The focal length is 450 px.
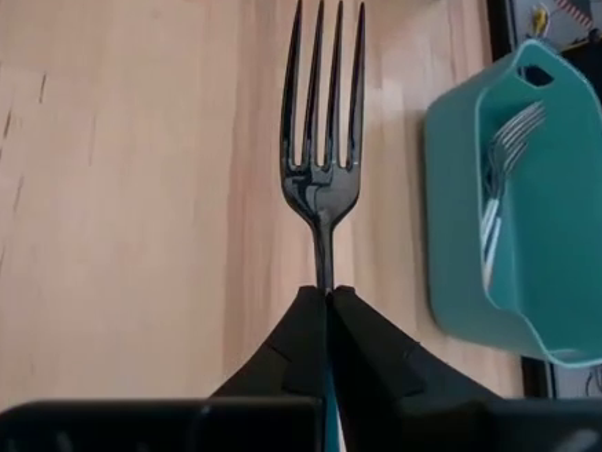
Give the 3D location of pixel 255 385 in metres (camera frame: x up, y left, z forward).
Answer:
(-0.022, 0.006, 0.061)

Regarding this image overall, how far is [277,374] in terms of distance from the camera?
6.4cm

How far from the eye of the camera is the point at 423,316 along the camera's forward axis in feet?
1.01

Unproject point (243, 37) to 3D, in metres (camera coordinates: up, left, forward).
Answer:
(0.108, 0.033, 0.255)

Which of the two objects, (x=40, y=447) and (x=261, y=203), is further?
(x=261, y=203)

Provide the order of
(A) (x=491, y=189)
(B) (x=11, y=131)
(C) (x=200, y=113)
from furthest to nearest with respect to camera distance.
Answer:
(A) (x=491, y=189), (C) (x=200, y=113), (B) (x=11, y=131)

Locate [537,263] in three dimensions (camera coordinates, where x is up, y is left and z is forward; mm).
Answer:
(-31, -195, 372)

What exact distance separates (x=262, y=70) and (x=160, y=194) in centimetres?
10.1

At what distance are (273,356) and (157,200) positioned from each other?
0.510 feet

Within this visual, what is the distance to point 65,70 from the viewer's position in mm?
193

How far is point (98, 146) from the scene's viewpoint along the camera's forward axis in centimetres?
19.6

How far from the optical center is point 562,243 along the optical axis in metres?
0.36

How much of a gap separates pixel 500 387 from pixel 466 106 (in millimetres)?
216

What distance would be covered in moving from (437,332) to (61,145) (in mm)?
258

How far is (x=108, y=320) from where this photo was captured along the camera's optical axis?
0.610ft

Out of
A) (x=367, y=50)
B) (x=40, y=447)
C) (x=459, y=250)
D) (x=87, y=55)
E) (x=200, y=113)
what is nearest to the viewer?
(x=40, y=447)

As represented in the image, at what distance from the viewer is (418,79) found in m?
0.35

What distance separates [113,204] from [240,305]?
0.255 feet

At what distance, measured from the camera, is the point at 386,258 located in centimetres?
29.5

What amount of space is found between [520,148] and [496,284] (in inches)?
4.66

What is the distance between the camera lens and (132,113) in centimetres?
20.8

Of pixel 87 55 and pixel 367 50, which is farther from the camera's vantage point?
pixel 367 50
